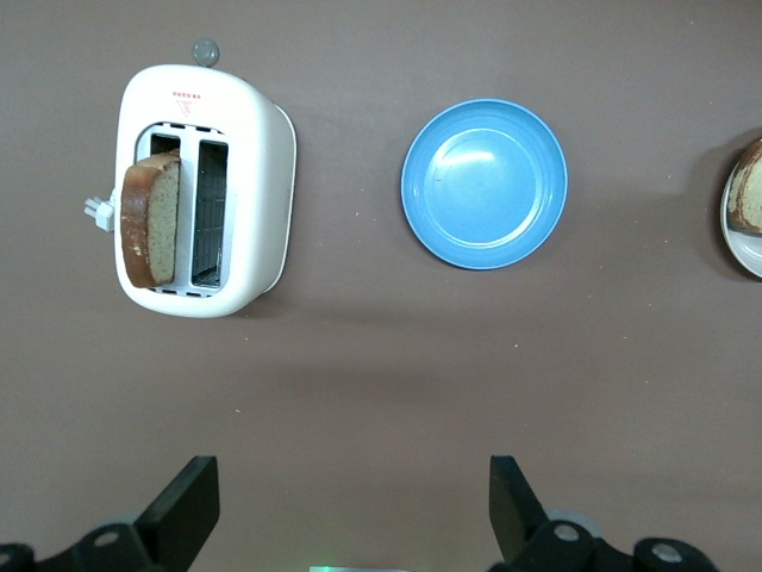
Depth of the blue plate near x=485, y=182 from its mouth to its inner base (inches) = 0.7 inches
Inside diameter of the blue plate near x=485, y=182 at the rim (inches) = 7.0 inches
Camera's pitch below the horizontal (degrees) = 79°
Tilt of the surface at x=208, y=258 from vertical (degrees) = 0°
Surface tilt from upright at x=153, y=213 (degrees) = 0°
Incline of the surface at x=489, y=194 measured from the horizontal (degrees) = 1°
